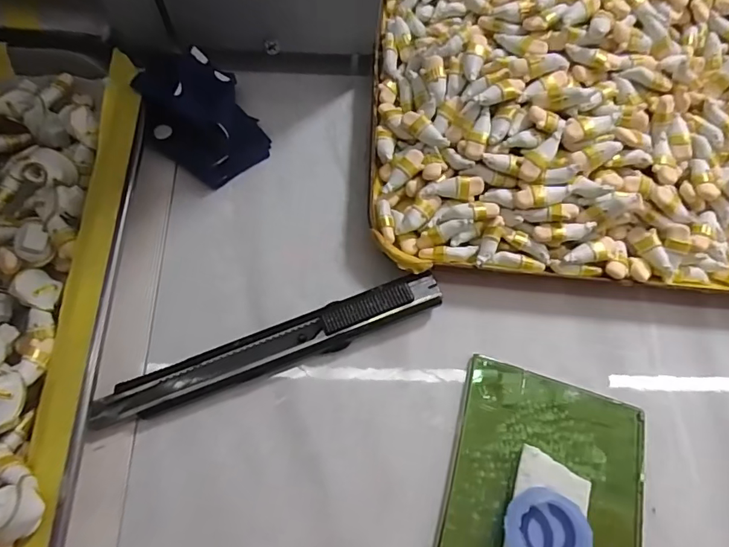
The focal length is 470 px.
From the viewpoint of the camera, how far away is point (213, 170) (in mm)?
200

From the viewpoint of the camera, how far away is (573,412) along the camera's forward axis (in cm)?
17.7

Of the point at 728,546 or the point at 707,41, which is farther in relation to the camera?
the point at 707,41

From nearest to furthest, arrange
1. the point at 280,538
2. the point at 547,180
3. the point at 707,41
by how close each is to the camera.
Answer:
the point at 280,538 → the point at 547,180 → the point at 707,41

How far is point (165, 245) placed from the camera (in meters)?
0.19

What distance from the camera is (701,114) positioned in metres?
0.20

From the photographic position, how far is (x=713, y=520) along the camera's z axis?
6.78 inches

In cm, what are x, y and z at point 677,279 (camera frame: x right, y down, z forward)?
(12.3, 0.2, 19.3)

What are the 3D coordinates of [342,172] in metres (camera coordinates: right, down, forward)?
(-0.010, -0.045, 0.208)

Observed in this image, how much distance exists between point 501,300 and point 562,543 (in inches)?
3.41

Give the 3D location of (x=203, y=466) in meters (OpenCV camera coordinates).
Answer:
(-0.057, 0.068, 0.165)

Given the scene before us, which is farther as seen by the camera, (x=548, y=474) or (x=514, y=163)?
(x=514, y=163)

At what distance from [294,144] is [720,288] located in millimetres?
187

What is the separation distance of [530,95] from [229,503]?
0.622ft

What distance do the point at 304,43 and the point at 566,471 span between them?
0.20 m

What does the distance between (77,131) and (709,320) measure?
0.27m

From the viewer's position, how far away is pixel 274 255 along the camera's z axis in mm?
193

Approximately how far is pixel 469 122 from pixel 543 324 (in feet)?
0.28

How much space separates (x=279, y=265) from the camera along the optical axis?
192 mm

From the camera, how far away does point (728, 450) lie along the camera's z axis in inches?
7.12

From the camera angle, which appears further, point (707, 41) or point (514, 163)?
point (707, 41)

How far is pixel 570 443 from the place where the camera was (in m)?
0.17

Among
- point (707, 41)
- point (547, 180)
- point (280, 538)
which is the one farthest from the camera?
point (707, 41)
